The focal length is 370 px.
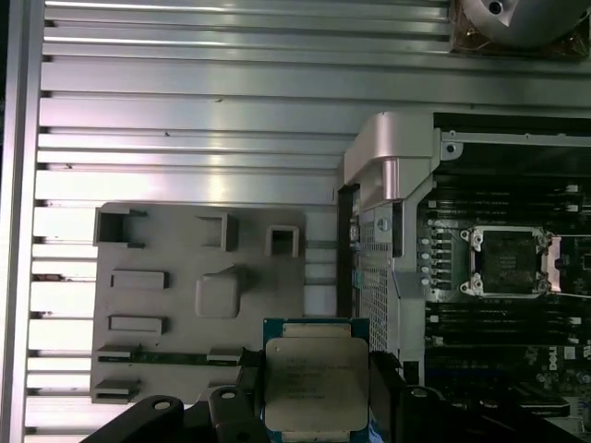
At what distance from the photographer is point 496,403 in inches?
4.27

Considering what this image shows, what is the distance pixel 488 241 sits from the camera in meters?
0.382

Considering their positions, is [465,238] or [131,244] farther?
[465,238]

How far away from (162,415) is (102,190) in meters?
0.351

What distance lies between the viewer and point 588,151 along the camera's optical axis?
258 mm

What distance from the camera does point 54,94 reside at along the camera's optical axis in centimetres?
39.8

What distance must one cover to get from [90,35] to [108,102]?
80 millimetres

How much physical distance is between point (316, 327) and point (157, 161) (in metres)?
0.309

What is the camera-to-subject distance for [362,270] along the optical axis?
33.5 centimetres

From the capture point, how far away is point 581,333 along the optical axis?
0.383 m

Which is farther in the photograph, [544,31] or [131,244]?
[544,31]

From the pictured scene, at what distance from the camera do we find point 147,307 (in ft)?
1.247

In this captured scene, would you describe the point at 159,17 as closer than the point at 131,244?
No

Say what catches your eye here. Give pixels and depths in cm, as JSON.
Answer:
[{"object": "cpu", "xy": [316, 382], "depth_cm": 15.0}, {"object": "socket", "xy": [508, 261], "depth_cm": 38.2}, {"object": "fixture plate", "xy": [199, 305], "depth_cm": 24.8}]

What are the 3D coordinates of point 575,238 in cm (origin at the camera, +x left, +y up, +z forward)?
(-30.2, -1.3, 38.8)

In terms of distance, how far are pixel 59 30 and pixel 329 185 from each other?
0.343 metres

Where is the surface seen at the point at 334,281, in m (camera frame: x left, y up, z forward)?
(-0.044, -0.059, 0.397)

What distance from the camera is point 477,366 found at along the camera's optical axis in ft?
1.239
